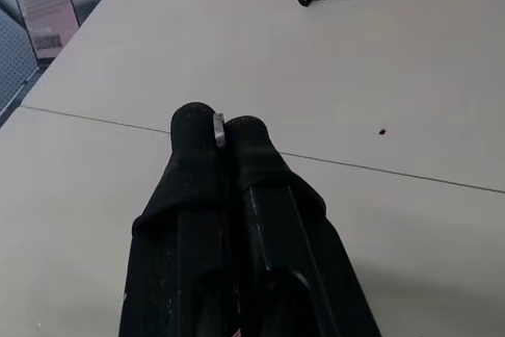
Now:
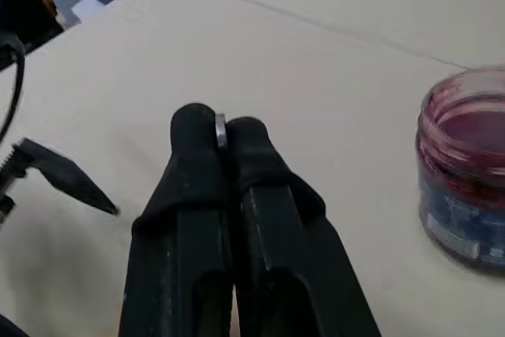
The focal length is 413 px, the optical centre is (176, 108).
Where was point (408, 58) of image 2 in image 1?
hidden
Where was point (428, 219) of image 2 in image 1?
out of view
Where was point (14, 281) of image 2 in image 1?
out of view
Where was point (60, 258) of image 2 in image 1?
out of view
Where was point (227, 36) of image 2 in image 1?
[75, 167]
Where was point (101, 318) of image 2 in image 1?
out of view
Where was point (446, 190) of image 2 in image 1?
out of view
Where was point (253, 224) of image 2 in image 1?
on the gripper
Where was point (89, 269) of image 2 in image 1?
out of view
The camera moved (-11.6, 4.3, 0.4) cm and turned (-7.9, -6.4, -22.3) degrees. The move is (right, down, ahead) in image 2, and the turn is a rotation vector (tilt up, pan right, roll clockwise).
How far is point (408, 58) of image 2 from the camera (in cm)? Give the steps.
Match in image 1: hidden, so can't triangulate
Estimated depth ≈ 30.6 cm
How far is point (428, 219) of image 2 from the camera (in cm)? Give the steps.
Match in image 1: out of view, so can't triangulate
Estimated depth ≈ 19.0 cm
